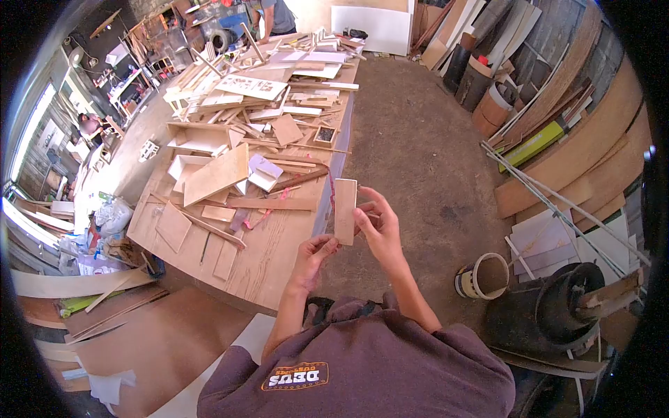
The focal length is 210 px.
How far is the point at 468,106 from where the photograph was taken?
2039 millimetres

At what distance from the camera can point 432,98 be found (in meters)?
2.282

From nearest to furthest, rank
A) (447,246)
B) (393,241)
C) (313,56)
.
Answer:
1. (393,241)
2. (313,56)
3. (447,246)

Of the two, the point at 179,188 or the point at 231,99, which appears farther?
the point at 231,99

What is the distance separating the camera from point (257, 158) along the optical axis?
101.2 centimetres

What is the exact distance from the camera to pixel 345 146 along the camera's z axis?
197.8 centimetres

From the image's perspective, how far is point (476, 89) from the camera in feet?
6.069

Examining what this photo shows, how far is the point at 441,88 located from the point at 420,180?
1.584 meters

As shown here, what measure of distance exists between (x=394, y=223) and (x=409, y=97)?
2.508 metres

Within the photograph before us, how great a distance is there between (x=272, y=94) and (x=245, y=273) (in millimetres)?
908

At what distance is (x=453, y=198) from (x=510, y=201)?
0.644 metres

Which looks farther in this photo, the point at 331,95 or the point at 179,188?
the point at 331,95

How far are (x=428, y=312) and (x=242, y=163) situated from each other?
82.5 centimetres

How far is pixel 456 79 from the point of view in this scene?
207.6cm

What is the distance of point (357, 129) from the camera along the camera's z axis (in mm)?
2092

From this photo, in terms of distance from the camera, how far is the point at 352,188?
0.392 meters

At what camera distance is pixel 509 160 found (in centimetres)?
165.7

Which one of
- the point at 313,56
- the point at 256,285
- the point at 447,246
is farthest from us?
the point at 447,246

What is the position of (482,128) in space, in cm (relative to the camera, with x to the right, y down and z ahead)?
(173.0, -84.1, 192.1)

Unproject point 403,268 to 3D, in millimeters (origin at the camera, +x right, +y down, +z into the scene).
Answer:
(127, 121, 356)

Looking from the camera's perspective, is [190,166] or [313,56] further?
[313,56]

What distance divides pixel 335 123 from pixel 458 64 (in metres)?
2.205

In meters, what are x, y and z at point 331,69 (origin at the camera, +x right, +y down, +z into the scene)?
(-0.003, -0.816, 1.151)
